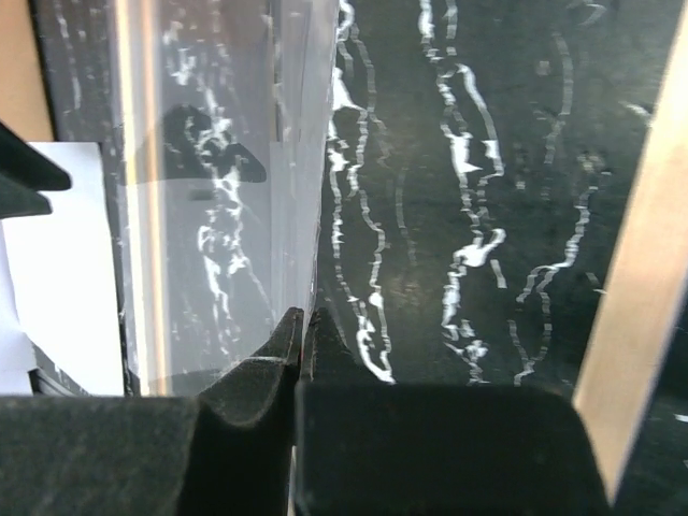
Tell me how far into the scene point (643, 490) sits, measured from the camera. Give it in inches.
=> about 6.3 inches
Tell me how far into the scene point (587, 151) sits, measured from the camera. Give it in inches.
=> about 6.0 inches
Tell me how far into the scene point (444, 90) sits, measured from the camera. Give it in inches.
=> about 7.2 inches
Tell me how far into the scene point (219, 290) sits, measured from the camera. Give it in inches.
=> about 12.4 inches
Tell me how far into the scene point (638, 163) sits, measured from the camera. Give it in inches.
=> about 5.7 inches
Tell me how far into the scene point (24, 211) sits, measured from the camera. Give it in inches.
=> about 12.6 inches
